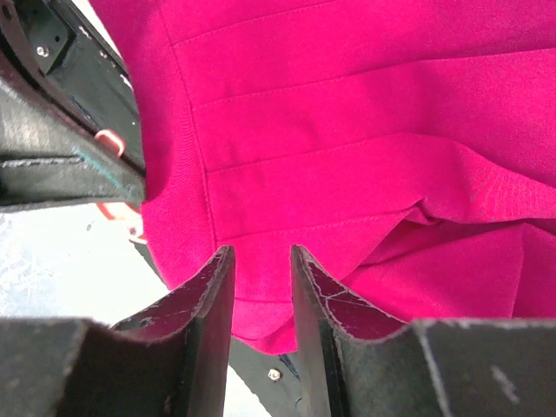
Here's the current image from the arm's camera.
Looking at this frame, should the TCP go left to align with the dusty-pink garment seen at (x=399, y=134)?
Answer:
nope
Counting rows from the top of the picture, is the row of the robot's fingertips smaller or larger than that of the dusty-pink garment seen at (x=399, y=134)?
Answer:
larger
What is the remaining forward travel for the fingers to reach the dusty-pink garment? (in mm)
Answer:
95 millimetres
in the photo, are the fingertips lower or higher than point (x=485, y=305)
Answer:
higher
